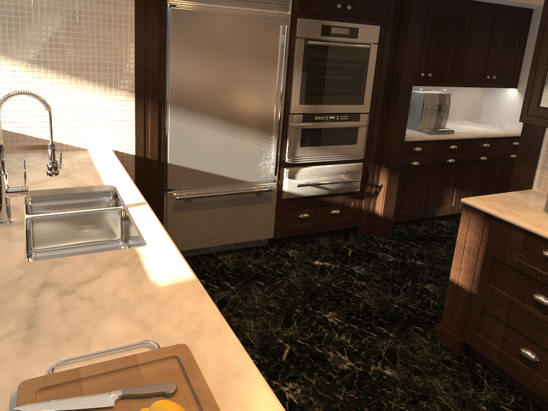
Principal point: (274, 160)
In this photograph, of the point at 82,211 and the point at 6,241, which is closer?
the point at 6,241

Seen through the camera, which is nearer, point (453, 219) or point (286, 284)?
point (286, 284)

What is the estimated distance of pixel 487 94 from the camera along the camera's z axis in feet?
18.0

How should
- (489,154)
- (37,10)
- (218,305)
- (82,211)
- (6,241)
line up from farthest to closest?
(489,154) → (218,305) → (37,10) → (82,211) → (6,241)

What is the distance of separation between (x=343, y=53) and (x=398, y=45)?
541mm

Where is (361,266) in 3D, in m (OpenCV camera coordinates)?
(0.69, 0.83, 3.72)

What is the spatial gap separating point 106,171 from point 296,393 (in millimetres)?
1539

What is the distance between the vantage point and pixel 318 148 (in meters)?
3.80

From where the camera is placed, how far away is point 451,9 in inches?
175

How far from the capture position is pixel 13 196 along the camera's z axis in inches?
73.4

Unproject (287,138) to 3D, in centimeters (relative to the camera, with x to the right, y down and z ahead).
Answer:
(10, -18, 369)

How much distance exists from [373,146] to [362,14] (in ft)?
3.65

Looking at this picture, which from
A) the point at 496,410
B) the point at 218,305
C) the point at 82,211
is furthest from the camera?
the point at 218,305

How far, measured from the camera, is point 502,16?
475cm

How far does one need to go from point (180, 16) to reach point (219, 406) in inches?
100

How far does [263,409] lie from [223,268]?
2.52 meters

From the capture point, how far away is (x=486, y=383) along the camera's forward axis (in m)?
2.52

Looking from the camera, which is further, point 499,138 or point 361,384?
point 499,138

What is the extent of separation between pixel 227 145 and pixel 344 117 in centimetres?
102

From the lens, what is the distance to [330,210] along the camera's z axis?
4077mm

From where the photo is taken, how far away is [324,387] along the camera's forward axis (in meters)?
2.41

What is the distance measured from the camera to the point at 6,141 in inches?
110

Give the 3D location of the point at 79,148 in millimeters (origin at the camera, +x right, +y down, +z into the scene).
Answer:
(-1234, -78, 2997)
